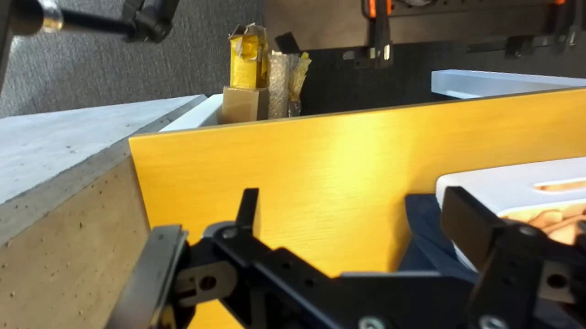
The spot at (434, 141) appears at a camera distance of 53.0 cm.
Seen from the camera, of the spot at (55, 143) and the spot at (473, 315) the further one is the spot at (55, 143).
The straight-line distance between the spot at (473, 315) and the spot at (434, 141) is 49.7 cm.
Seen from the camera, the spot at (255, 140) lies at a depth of 51.6 cm.
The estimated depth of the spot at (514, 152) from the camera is 54.4 cm.
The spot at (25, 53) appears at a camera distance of 115.0 cm.
